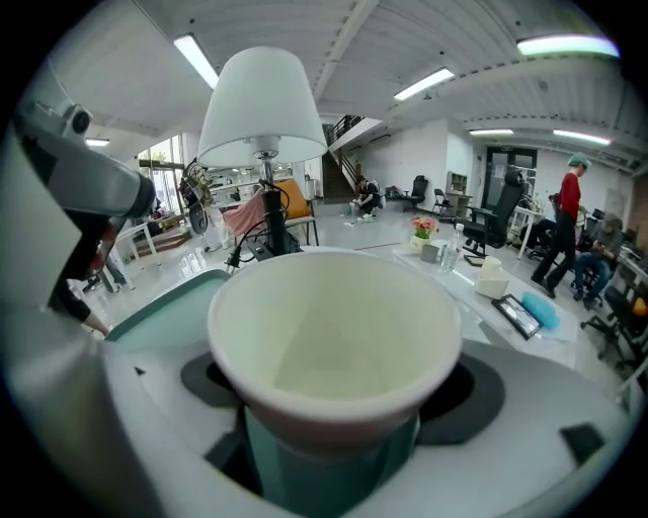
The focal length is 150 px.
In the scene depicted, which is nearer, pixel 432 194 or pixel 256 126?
pixel 256 126

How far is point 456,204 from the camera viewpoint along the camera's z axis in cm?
308.4

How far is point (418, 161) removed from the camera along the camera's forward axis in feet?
12.037

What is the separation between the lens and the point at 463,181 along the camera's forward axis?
10.392 ft

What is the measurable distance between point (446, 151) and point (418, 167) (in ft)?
3.106

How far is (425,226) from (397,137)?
17.249ft

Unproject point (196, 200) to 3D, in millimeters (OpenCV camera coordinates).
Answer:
(-1872, -815, 1712)

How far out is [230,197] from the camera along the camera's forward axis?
9.097 feet

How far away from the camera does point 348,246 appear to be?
81.13 inches

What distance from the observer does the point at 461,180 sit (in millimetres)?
3159

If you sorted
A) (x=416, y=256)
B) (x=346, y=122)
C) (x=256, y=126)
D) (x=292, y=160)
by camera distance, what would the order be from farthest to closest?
(x=346, y=122)
(x=416, y=256)
(x=292, y=160)
(x=256, y=126)

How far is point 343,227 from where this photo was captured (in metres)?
2.941

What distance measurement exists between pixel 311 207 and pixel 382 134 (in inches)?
197.98

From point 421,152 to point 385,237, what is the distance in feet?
11.245

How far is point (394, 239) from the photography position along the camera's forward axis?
2272mm

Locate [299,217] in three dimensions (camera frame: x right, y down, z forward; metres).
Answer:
(-0.335, -0.472, 1.710)

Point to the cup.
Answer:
[334, 334]
